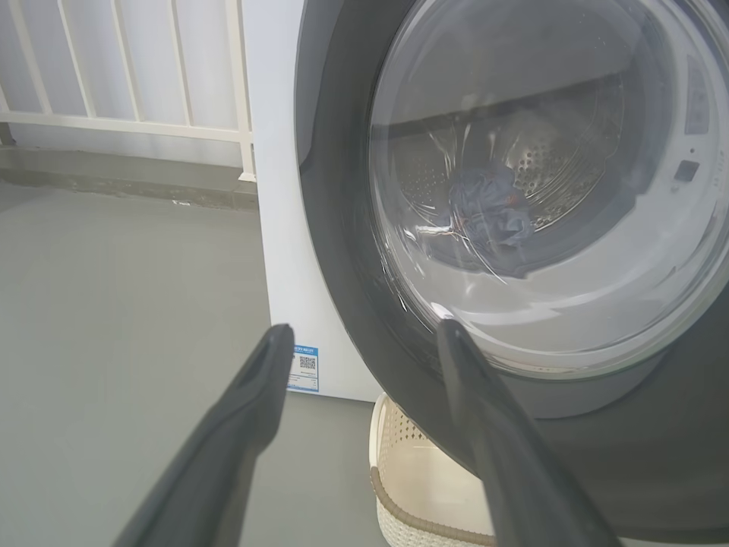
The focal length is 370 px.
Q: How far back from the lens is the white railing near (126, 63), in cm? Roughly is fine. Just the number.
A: 107
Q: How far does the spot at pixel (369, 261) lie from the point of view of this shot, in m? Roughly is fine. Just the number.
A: 0.44
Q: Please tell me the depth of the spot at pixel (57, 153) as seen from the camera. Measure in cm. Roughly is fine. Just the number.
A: 133
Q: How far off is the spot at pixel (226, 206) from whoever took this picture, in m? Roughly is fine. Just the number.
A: 1.24
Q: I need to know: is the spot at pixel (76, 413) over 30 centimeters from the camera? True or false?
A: true
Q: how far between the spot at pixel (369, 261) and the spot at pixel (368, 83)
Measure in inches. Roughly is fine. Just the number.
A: 7
